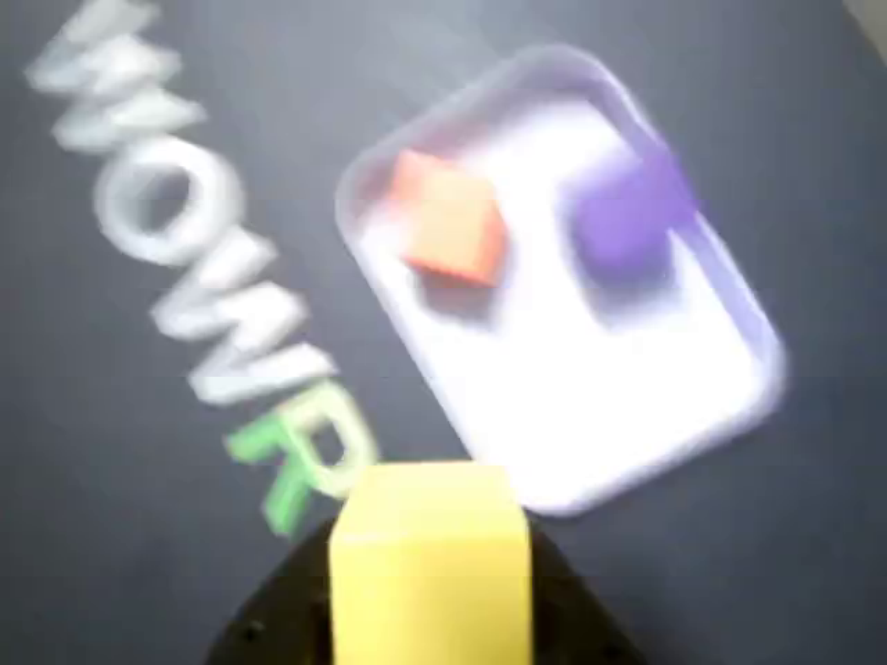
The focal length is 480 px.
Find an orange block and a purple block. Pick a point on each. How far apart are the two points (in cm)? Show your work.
Orange block: at (460, 238), depth ~ 11.2 cm
Purple block: at (624, 214), depth ~ 10.6 cm
Difference in the image plane ~ 3.6 cm
Depth difference = 11.2 - 10.6 = 0.6 cm
Total distance = sqrt(difference in the image plane**2 + depth difference**2) = sqrt(3.6**2 + 0.6**2) = 3.6 cm
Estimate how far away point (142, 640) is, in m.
0.149
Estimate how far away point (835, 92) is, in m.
0.126
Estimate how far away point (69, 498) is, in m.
0.149
